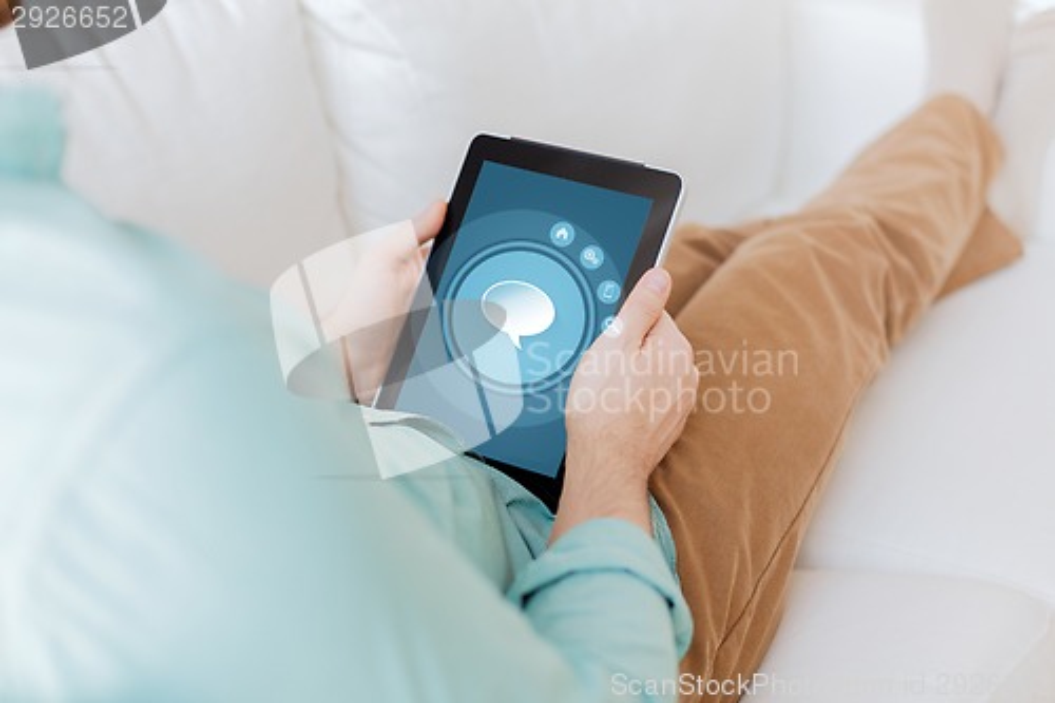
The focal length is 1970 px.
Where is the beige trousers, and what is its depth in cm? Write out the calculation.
Pixel: (804, 359)
Edge pixels: (691, 697), (940, 98)
Apparent size = √((940 - 691)² + (697 - 98)²) = 649 px
Actual size ≈ 58.4 cm
Depth = focal length · actual size / apparent size = 1970 · 58.4 / 649 = 177.3 cm
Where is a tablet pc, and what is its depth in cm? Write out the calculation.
Pixel: (524, 296)
Edge pixels: (461, 435), (587, 157)
Apparent size = √((587 - 461)² + (435 - 157)²) = 305 px
Actual size ≈ 24.6 cm
Depth = focal length · actual size / apparent size = 1970 · 24.6 / 305 = 158.9 cm
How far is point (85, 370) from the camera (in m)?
1.056
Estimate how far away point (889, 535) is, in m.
1.710
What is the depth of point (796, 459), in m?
1.655
